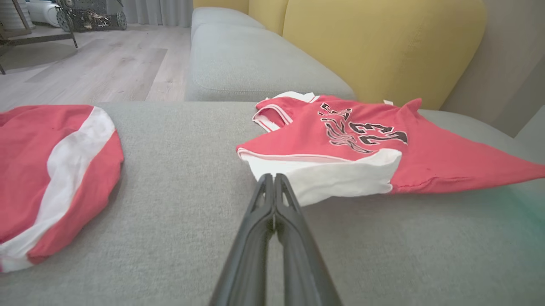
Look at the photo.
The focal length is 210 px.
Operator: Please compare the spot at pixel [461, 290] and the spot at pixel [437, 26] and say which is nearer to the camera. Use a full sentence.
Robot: In this photo, of the spot at pixel [461, 290] and the spot at pixel [437, 26], the one closer to the camera is the spot at pixel [461, 290].
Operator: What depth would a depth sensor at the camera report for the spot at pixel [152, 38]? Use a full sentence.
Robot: From where the picture was taken, the spot at pixel [152, 38] is about 228.7 cm away.
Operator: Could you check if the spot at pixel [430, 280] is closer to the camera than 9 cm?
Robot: No.
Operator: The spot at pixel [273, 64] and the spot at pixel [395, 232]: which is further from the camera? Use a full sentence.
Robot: Seen from the camera, of the spot at pixel [273, 64] and the spot at pixel [395, 232] the further one is the spot at pixel [273, 64].
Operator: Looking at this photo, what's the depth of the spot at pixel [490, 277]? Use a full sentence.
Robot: Looking through the camera, the spot at pixel [490, 277] is about 20.5 cm away.
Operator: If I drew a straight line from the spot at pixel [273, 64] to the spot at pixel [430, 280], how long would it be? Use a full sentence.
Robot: The distance of the spot at pixel [273, 64] from the spot at pixel [430, 280] is about 69.0 cm.
